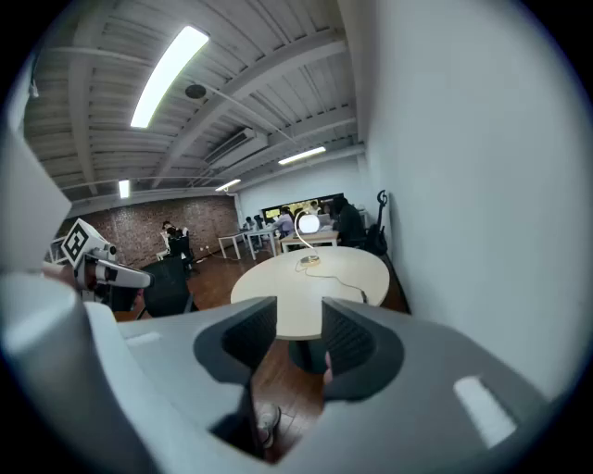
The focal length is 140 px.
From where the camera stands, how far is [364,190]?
360.4 centimetres

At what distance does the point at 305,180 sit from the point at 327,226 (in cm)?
287.4

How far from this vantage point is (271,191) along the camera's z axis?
5.108 m

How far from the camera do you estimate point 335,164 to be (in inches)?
157.75

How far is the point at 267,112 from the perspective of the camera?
6.657 feet

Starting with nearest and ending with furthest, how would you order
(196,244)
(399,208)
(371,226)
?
(399,208) < (371,226) < (196,244)

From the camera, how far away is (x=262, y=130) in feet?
8.357

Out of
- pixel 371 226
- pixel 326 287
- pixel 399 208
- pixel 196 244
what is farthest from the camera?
pixel 196 244

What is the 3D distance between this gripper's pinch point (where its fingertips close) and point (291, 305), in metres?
0.562

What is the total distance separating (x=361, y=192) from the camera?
3870 mm

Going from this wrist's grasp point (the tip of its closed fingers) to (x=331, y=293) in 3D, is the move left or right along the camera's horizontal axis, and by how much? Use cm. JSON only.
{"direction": "right", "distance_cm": 16.3}

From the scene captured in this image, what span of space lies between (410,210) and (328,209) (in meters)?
1.739

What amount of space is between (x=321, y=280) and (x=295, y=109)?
2917mm

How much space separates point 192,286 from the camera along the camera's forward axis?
2563mm

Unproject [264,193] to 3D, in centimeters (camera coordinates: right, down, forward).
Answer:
(-130.9, -154.9, 524.3)

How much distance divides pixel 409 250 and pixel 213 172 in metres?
4.906

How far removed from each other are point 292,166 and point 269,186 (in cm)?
135.4

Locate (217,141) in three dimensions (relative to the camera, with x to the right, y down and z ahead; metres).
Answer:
(-1.750, -2.006, 2.461)

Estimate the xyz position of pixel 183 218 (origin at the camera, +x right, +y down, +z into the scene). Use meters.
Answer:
(-4.060, -0.562, 4.164)

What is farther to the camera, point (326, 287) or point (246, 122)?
point (246, 122)

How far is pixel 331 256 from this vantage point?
1.065 m

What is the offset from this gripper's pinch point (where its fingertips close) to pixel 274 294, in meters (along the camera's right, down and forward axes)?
(-0.117, 0.267, 0.589)

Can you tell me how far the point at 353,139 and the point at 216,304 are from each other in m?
5.001

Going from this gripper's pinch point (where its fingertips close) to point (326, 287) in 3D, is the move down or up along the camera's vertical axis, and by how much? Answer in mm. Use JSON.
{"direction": "down", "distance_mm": 220}

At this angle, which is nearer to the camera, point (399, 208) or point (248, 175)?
point (399, 208)

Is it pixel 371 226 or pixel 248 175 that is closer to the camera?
pixel 371 226

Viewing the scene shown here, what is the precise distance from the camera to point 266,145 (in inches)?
107.63
